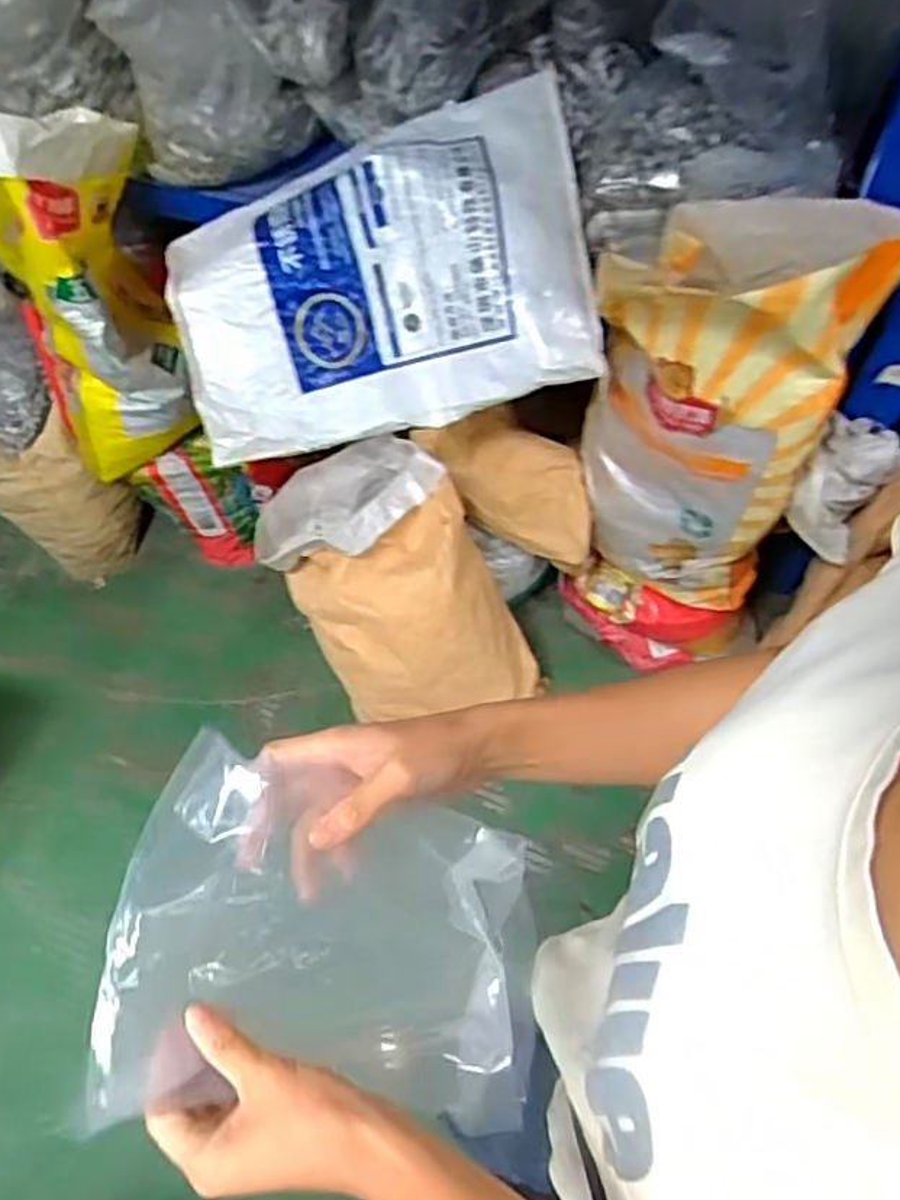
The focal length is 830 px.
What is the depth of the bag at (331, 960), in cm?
43.0
